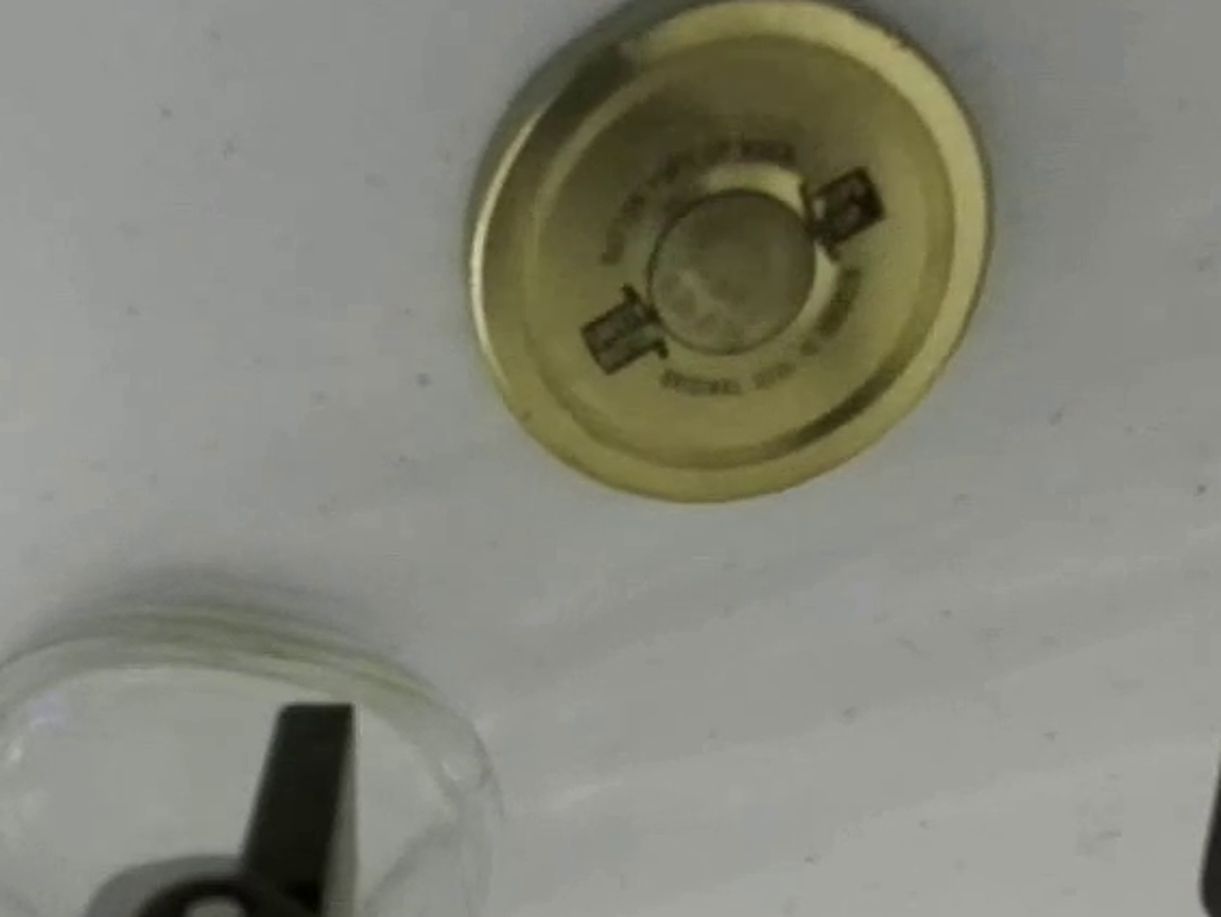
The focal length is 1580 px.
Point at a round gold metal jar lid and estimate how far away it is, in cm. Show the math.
Pixel: (736, 188)
Edge pixels: (587, 471), (860, 16)
Span in pixels = √((860 − 587)² + (471 − 16)²) = 531 px
Physical span ≈ 6.6 cm
Distance = focal length × physical span / span in pixels = 1580 × 6.6 / 531 = 19.6 cm
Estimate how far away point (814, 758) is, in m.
0.26
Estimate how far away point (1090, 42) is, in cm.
19.8
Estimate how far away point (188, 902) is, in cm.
11.4
